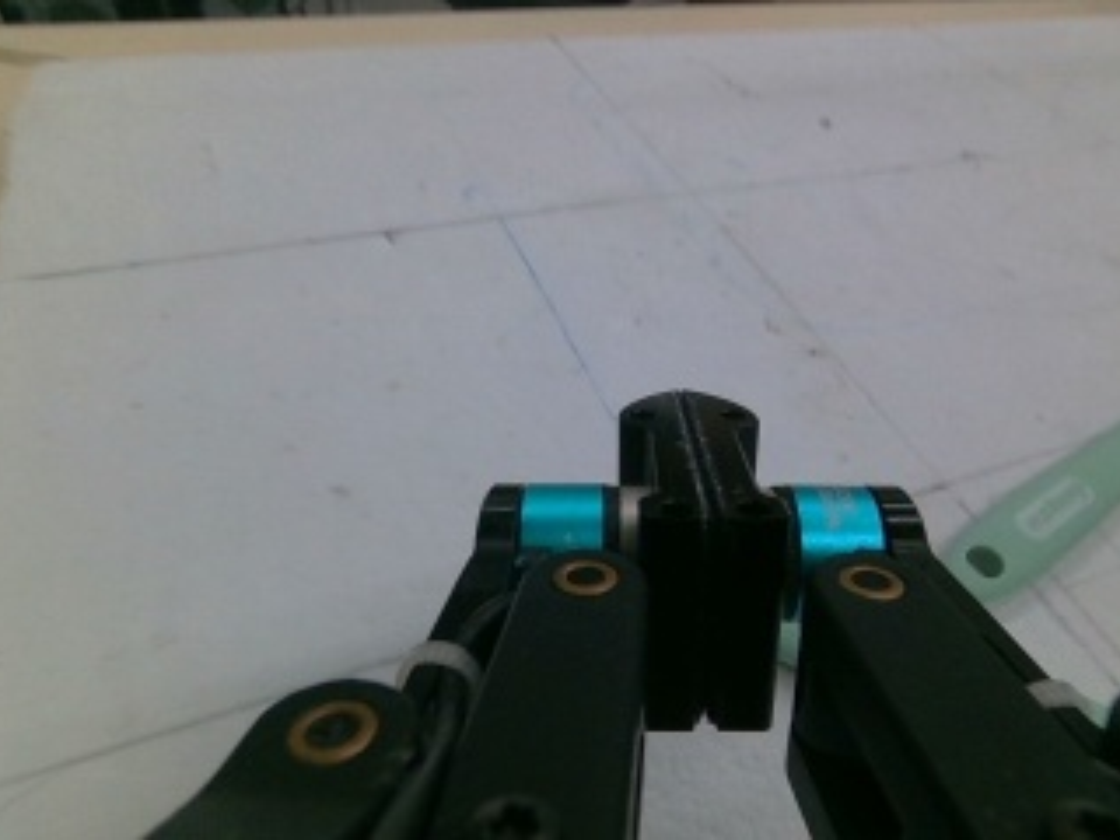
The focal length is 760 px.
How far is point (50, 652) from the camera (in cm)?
12.5
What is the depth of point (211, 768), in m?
0.12
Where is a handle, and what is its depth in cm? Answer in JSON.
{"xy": [1016, 540], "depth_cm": 15.4}
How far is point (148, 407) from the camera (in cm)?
16.4
